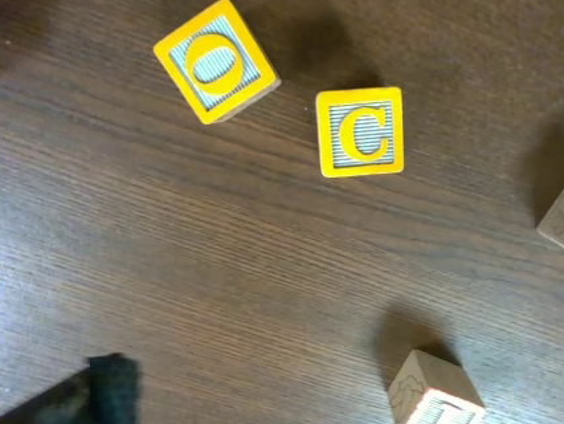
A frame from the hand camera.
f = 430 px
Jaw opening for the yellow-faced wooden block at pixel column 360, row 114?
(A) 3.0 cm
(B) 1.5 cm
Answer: (A)
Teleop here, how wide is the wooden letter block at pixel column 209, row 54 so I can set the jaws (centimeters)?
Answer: 3.0 cm
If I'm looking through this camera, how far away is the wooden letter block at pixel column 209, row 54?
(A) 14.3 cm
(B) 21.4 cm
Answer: (A)
